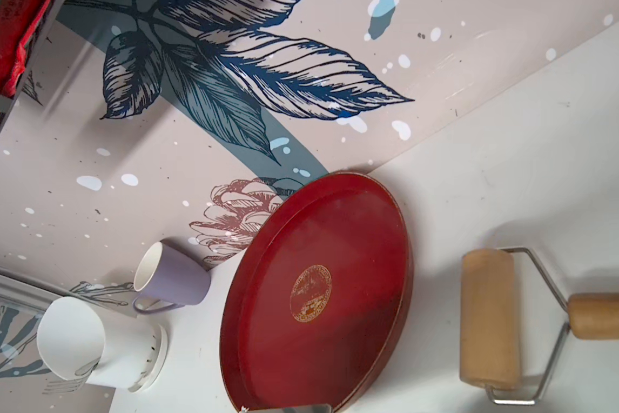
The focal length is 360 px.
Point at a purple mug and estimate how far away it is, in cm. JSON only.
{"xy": [173, 279], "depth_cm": 59.5}
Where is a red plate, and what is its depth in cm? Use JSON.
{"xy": [317, 304], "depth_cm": 44.0}
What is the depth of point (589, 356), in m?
0.246
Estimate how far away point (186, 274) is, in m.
0.615
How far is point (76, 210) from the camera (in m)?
0.579
